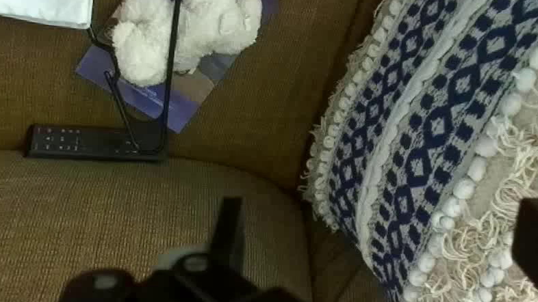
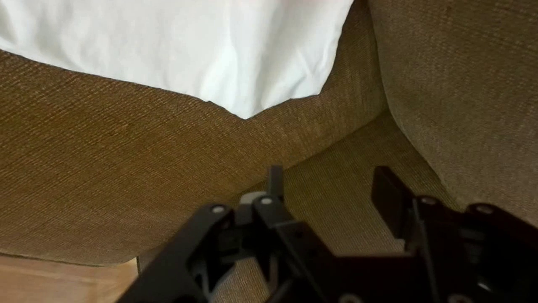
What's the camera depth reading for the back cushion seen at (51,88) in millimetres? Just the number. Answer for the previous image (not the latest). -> 650
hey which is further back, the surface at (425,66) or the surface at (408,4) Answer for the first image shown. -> surface at (408,4)
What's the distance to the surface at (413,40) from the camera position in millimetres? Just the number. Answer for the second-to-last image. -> 550
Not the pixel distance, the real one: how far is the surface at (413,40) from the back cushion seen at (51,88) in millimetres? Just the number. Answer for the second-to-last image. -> 449
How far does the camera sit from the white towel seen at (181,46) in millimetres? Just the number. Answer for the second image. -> 275
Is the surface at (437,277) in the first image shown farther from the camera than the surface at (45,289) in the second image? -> No.
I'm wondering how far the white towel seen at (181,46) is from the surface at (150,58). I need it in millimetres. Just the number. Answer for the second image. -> 29
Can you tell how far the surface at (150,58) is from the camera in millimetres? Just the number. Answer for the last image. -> 275
